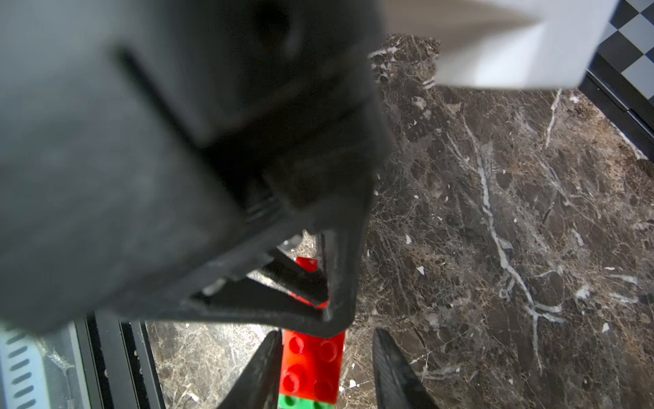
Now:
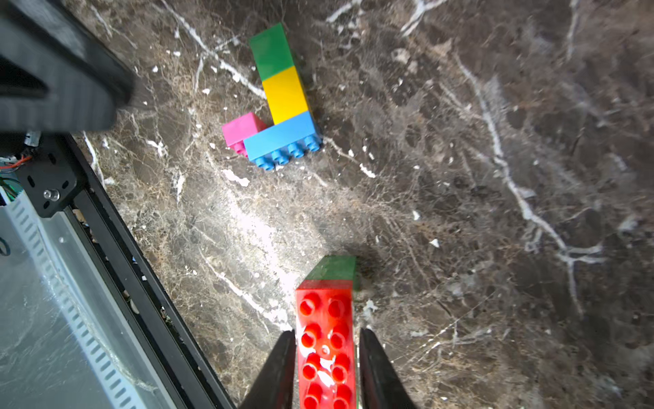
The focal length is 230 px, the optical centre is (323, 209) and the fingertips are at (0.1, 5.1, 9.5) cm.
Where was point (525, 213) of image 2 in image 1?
[502, 262]
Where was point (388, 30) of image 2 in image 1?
[412, 80]
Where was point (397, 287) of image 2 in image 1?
[378, 306]
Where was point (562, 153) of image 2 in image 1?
[536, 219]
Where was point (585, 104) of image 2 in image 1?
[555, 184]
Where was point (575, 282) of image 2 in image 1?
[537, 336]
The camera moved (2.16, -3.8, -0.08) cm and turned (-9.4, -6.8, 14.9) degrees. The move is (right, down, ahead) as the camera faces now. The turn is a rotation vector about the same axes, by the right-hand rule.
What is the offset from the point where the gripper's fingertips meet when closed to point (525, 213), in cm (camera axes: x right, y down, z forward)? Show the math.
Match in image 1: (502, 262)
Lens distortion: small, but non-square pixels can throw off triangulation
Estimated depth ≈ 19.3 cm
Right of the camera = (x - centre x) · depth / focal length = (525 - 323) · 19.3 / 230 = 17.0 cm
Down from the camera = (y - centre y) · depth / focal length = (213 - 209) · 19.3 / 230 = 0.3 cm
Offset = (right, down, depth) - fingertips = (17.0, 0.3, 19.3) - (0.1, 5.1, 9.5) = (16.9, -4.8, 9.8) cm
Between the fingers? no
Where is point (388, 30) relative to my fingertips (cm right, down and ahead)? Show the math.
Match in image 1: (412, 80)
Lens distortion: small
Corrected for the turn = (412, 80) rotated by (9.4, 6.8, -14.9) degrees = (410, -11)
Parallax in y = -11 - 30 = -41 px
Pixels from centre = -11 - 209 = -220 px
Depth = (focal length · move down - pixels from centre · move ahead) / parallax = (230 · (-3.8) - (-220) · (-0.08)) / (-41) = (-874 - 17.6) / (-41) = -891.6 / (-41) = 21.7 cm
Right of the camera ≈ 6.1 cm
Down from the camera ≈ -15.8 cm
Offset = (right, down, depth) - fingertips = (6.1, -15.8, 21.7) - (0.1, 5.1, 9.5) = (6.0, -20.9, 12.2) cm
Between the fingers? no
